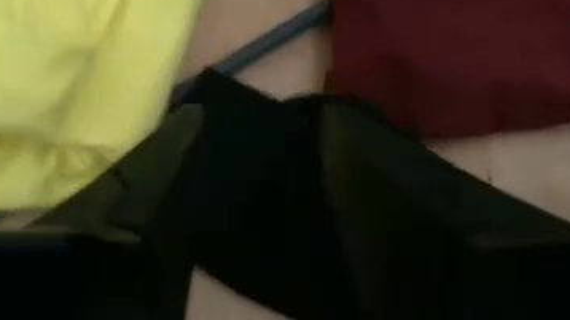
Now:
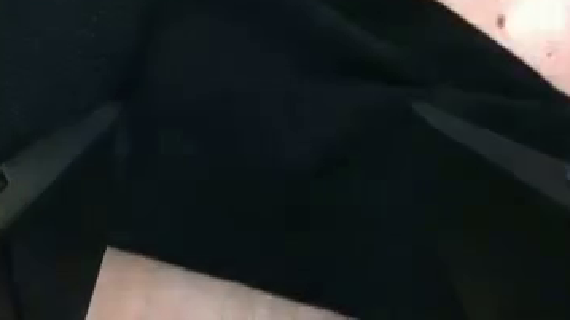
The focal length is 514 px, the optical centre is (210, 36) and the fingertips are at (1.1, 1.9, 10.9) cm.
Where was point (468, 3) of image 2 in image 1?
[470, 167]
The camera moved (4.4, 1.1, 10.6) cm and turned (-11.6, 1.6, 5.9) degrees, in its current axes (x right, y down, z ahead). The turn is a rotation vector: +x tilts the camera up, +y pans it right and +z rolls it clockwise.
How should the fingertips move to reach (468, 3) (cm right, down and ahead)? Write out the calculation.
Match in image 1: (470, 167)
Lens distortion: small, but the shift is too small to rely on once the turn is undone
Depth by eye ≈ 17.8 cm
Right of the camera = (x - centre x) * depth / focal length = (468 - 210) * 17.8 / 514 = 8.9 cm
Down from the camera = (y - centre y) * depth / focal length = (3 - 36) * 17.8 / 514 = -1.1 cm
From the fingertips = (right, down, depth) - fingertips = (8.9, -1.1, 17.8) - (1.1, 1.9, 10.9) = (7.8, -3.0, 6.9) cm
If I closed now, would that point be between the fingertips? no
